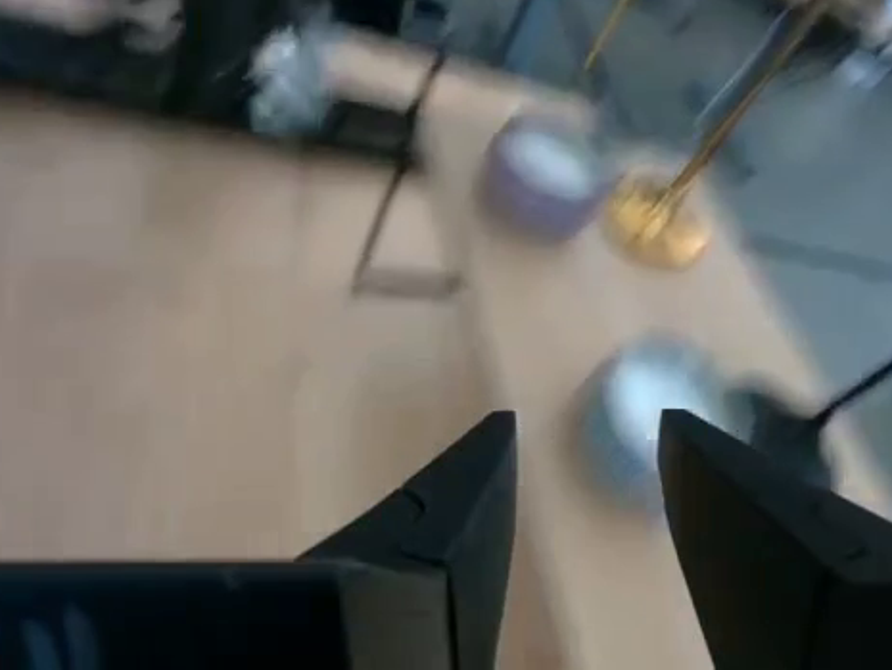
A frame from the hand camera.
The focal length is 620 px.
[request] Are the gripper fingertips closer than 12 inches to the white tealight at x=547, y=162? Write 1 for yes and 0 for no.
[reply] 1
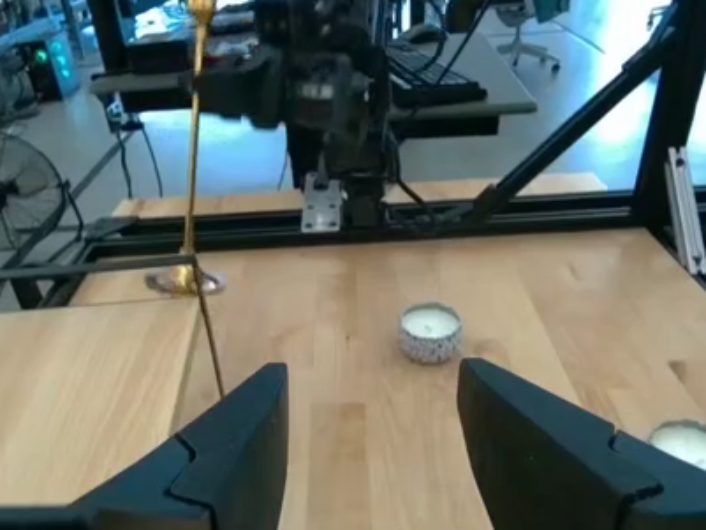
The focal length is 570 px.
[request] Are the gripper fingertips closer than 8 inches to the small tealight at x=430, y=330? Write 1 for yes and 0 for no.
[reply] 0
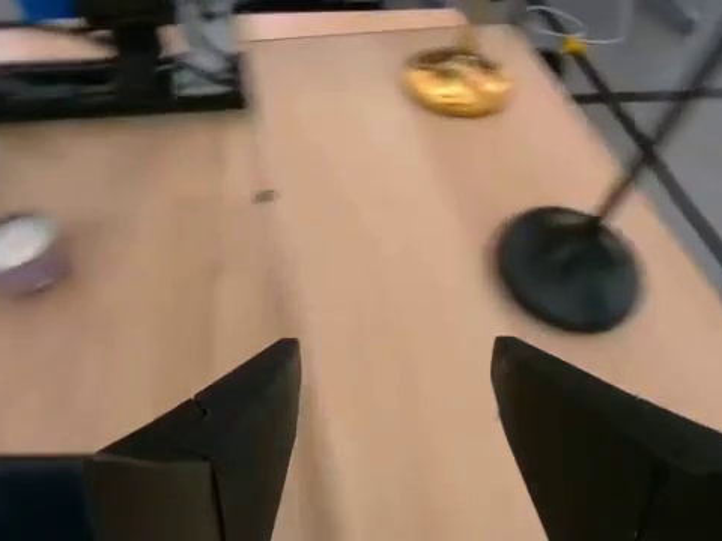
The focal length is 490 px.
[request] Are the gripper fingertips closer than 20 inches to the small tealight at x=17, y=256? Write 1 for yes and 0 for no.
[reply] 1
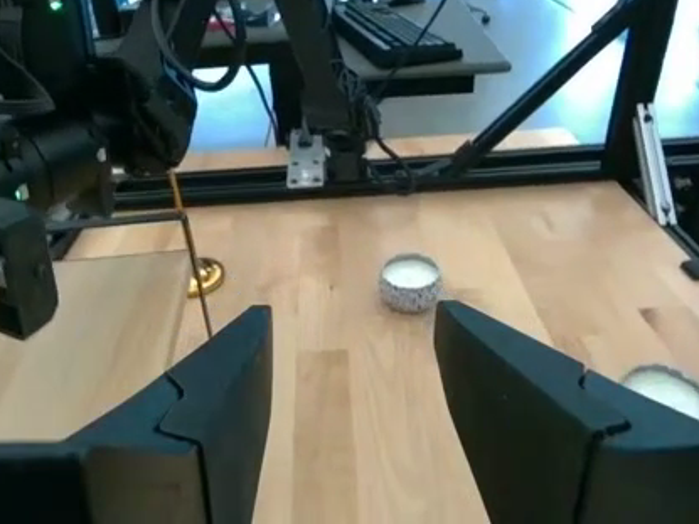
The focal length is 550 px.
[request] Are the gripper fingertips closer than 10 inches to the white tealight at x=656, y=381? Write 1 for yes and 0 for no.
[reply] 0
